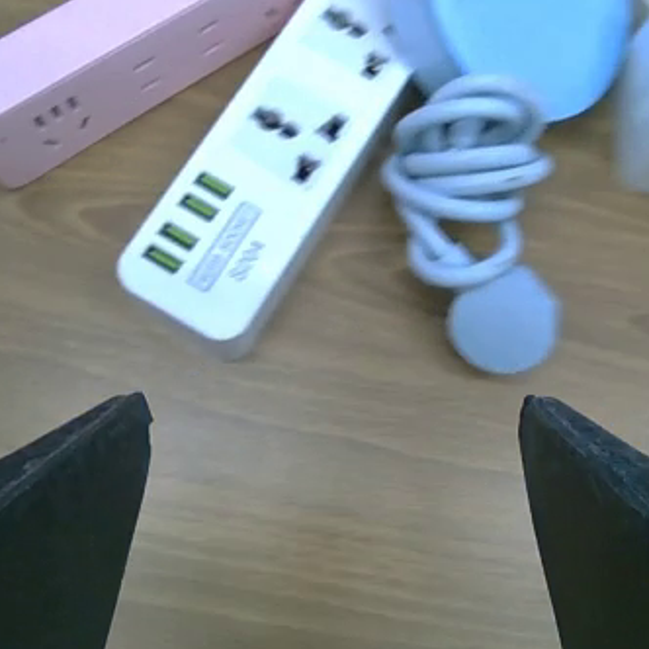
To reach the grey plug, the hand has to go right.
The forward distance from the fingertips along the gripper's pointing direction to the grey plug is 8.5 centimetres.
